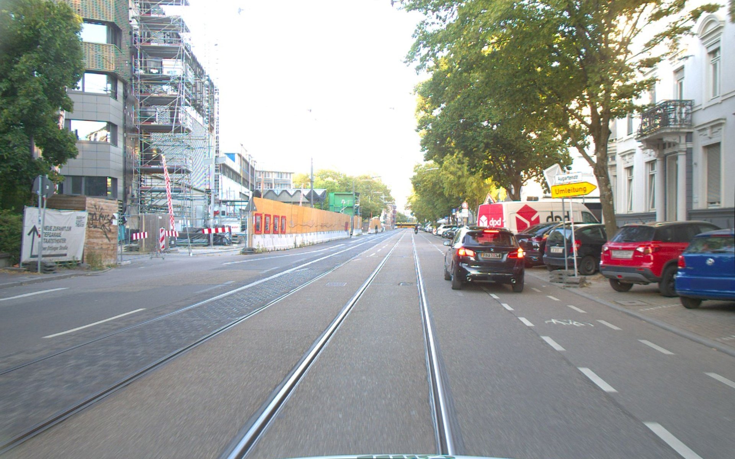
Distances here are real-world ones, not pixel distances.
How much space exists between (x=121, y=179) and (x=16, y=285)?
27.4 metres

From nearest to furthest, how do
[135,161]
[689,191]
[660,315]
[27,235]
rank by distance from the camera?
[660,315] → [27,235] → [689,191] → [135,161]

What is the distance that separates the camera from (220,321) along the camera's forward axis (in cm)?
980

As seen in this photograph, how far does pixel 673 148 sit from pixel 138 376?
958 inches

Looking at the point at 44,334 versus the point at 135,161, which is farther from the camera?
the point at 135,161

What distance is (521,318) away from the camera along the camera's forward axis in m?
10.4

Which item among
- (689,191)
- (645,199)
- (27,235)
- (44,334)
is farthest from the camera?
(645,199)

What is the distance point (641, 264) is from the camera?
13597mm

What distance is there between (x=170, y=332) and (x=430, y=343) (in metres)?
3.73

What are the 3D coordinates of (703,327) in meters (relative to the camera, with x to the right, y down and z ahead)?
(5.05, 1.48, 9.45)

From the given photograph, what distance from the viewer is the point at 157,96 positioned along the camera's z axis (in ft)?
149

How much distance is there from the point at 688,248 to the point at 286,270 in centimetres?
1320

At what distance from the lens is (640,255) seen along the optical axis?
44.9 ft

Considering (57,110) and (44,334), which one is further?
(57,110)

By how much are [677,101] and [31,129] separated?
2474cm

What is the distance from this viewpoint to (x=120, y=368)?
6551 mm

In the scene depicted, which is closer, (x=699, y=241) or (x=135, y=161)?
(x=699, y=241)

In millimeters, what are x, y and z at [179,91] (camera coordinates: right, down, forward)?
(-14241, -9388, 45363)

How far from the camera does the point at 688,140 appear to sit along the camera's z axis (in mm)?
23853

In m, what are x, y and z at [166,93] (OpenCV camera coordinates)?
(-15.03, -9.19, 44.89)

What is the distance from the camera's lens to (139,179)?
4848 centimetres

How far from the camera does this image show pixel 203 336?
8489 millimetres

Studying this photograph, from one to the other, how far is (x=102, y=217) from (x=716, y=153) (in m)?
23.1
